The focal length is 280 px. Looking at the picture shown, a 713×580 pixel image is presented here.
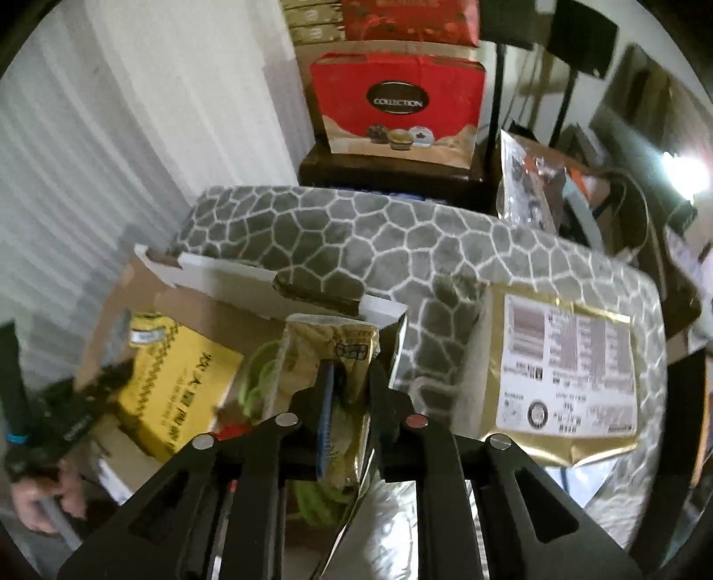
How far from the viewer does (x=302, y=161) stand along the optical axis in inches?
23.17

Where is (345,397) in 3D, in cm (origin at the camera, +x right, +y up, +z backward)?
(-0.2, -4.2, -10.9)

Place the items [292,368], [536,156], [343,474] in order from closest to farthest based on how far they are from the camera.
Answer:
[343,474] < [292,368] < [536,156]

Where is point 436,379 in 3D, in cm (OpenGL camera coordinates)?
(6.0, -5.6, -17.6)

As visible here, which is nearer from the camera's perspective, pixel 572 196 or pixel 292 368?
pixel 292 368

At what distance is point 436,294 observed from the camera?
202 millimetres

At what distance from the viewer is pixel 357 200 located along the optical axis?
25.3 cm

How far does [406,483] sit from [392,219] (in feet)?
0.69

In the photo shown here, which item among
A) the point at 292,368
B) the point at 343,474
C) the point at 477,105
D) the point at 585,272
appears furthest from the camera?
the point at 477,105

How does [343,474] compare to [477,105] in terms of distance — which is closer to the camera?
[343,474]

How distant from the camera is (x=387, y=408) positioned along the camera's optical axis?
0.09 metres

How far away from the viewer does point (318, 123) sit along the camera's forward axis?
58.6cm

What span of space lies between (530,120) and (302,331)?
1.03m

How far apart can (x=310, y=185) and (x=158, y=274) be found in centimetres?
48.4

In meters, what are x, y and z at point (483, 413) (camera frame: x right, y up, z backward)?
(0.062, -0.054, -0.110)

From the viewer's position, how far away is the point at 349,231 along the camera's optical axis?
0.24 m

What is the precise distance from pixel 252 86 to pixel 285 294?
1.301 feet

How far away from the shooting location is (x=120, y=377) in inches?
7.72

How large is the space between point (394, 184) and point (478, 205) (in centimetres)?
19.6

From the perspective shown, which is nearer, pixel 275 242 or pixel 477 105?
pixel 275 242

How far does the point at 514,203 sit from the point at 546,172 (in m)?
0.18

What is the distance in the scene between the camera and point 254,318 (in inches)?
8.41

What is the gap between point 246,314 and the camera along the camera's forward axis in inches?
8.53
